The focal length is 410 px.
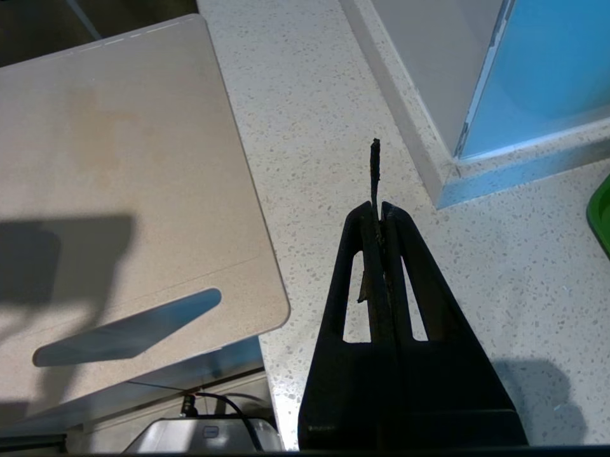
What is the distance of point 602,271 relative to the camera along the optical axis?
31.4 centimetres

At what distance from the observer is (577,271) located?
317 mm

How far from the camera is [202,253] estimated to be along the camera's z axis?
369mm

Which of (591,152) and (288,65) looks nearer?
(591,152)

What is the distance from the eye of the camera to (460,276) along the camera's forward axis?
12.97 inches

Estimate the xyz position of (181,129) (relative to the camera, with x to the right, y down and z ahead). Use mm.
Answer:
(-126, -102, 428)

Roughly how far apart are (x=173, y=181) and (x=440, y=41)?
0.27m

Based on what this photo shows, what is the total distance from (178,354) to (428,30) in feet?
1.04

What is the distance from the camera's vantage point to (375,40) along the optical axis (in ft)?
1.30

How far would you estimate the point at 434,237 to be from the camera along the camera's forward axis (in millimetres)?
346

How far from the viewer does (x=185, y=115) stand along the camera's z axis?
435 millimetres

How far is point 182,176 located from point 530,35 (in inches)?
12.33

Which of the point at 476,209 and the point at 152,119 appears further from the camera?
the point at 152,119

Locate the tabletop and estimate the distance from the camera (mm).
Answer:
[504, 285], 321 mm

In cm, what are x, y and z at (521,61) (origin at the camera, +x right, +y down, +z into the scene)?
(13.1, -10.2, 23.7)

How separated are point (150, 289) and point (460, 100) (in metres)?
0.29

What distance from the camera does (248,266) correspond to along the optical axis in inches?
14.09
